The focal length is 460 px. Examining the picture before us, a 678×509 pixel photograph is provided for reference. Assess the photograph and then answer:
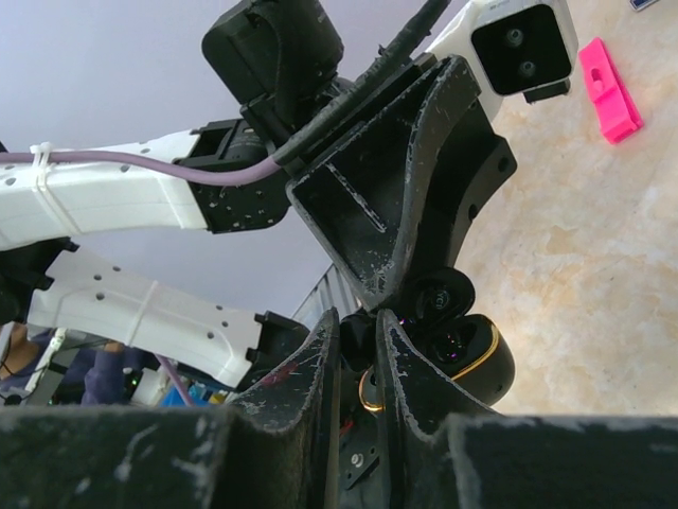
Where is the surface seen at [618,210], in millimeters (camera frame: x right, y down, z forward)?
(225, -35, 351)

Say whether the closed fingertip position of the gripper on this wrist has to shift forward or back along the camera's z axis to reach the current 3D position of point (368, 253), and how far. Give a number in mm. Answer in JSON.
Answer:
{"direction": "forward", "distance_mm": 27}

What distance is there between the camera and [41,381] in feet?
2.718

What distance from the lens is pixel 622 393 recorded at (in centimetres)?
28.2

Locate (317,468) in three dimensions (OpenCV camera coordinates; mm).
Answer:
(-3, 33, 71)

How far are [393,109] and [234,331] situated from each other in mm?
322

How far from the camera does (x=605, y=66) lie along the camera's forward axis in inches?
16.77

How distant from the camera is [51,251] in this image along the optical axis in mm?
414

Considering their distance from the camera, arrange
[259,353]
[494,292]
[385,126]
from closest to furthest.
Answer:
[385,126] → [494,292] → [259,353]

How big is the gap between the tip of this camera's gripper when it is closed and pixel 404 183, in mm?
68

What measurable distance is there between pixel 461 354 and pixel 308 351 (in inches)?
2.65

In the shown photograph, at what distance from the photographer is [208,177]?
29.6 cm

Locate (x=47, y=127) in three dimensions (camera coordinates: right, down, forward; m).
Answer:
(-0.395, -0.172, 0.651)

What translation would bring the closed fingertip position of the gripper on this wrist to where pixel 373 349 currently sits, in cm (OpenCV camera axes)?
(0.5, 1.2, 1.3)

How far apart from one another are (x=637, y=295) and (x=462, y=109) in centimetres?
20.6

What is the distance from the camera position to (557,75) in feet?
0.716

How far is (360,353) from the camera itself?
6.36 inches

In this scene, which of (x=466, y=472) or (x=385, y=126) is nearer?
(x=466, y=472)

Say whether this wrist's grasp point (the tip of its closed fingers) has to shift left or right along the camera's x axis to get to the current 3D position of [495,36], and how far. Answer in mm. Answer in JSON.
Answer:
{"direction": "right", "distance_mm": 68}

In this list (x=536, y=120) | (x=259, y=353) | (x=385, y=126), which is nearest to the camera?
(x=385, y=126)

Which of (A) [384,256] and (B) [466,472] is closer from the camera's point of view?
(B) [466,472]

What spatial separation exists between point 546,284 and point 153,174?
1.045ft

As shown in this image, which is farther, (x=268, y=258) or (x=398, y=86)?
(x=268, y=258)

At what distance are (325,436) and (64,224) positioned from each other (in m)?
0.336

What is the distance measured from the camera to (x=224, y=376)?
458 millimetres

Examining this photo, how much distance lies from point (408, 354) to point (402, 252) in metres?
0.067

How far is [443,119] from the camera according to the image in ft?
0.650
